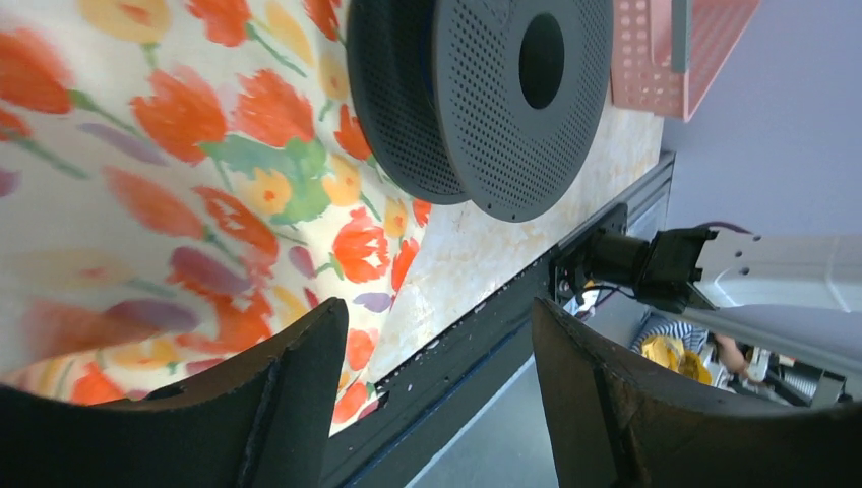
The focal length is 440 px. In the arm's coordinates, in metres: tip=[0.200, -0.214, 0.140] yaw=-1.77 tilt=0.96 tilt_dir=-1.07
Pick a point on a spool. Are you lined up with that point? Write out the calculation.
Spool: at (488, 102)
Where the gripper would land, going straight down: (290, 242)
Gap right in the image ≈ 0.096 m
Gap up in the image ≈ 0.064 m
Image right, in the arm's axes = (cos(yaw), sin(yaw)) = (cos(-1.77), sin(-1.77)) = (-0.198, -0.980)
Image up, in the arm's axes = (-sin(yaw), cos(yaw)) = (0.980, -0.198)
Move = gap right * image right + gap up * image up = 0.096 * (-0.198, -0.980) + 0.064 * (0.980, -0.198) = (0.044, -0.107) m
New position = tip + move = (0.200, -0.214) + (0.044, -0.107) = (0.244, -0.321) m
Length of the move = sqrt(0.044^2 + (-0.107)^2) = 0.116 m
Lined up (within 0.02 m)? 0.116 >= 0.02, so no
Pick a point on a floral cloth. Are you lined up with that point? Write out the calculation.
Floral cloth: at (152, 183)
Where the gripper would land, going straight down: (290, 242)
Gap right in the image ≈ -0.057 m
Gap up in the image ≈ 0.038 m
Image right, in the arm's axes = (cos(yaw), sin(yaw)) = (cos(-1.77), sin(-1.77)) = (-0.198, -0.980)
Image up, in the arm's axes = (-sin(yaw), cos(yaw)) = (0.980, -0.198)
Move = gap right * image right + gap up * image up = -0.057 * (-0.198, -0.980) + 0.038 * (0.980, -0.198) = (0.049, 0.048) m
New position = tip + move = (0.200, -0.214) + (0.049, 0.048) = (0.249, -0.166) m
Length of the move = sqrt(0.049^2 + 0.048^2) = 0.069 m
Lined up (within 0.02 m)? 0.069 >= 0.02, so no
